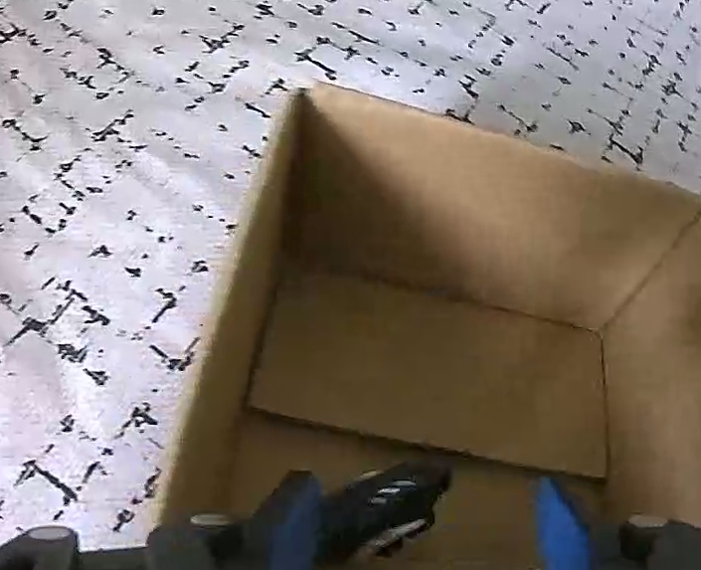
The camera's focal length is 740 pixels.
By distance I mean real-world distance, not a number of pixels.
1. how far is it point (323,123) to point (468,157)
About 0.049 meters
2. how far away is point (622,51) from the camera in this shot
About 0.451 meters
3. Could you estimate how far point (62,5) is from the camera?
About 0.349 meters
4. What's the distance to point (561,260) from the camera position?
About 0.269 meters
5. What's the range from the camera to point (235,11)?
About 0.380 meters
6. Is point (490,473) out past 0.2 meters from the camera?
Yes
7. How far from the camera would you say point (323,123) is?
About 0.241 meters
